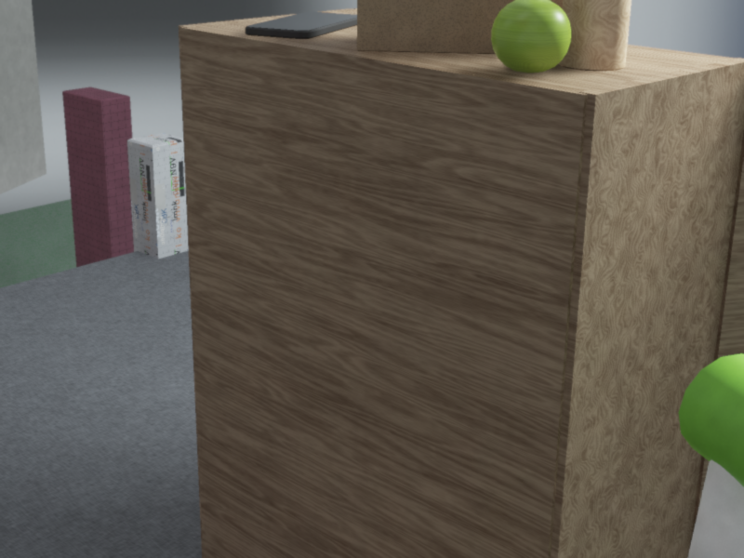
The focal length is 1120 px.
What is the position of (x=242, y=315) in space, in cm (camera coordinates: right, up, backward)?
(-13.7, -3.9, -118.3)

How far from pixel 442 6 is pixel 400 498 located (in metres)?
0.462

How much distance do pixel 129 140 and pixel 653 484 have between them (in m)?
1.640

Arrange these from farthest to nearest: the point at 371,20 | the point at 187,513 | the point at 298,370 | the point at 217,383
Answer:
1. the point at 187,513
2. the point at 217,383
3. the point at 298,370
4. the point at 371,20

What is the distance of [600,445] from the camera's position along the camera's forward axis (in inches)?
37.68

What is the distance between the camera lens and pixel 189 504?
1494mm

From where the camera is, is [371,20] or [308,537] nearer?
[371,20]

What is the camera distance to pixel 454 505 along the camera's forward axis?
102.3cm

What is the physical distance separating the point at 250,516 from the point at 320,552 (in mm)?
115

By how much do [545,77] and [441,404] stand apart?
0.305 meters

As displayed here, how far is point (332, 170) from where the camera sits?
103.1 cm

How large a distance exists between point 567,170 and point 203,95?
0.447m

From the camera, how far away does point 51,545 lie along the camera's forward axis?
140.0 cm

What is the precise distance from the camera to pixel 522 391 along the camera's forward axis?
932 mm

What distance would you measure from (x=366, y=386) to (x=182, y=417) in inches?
28.85

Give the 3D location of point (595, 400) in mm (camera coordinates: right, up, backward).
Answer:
(186, -101, -932)

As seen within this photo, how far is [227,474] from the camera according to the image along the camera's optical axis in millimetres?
1276

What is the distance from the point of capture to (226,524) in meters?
1.303

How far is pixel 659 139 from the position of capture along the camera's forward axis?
901mm

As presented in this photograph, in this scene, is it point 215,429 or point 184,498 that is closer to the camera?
point 215,429

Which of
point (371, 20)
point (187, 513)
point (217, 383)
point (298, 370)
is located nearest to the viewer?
point (371, 20)

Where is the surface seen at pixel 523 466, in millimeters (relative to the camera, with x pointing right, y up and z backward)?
(129, -159, -951)

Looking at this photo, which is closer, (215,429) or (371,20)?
(371,20)
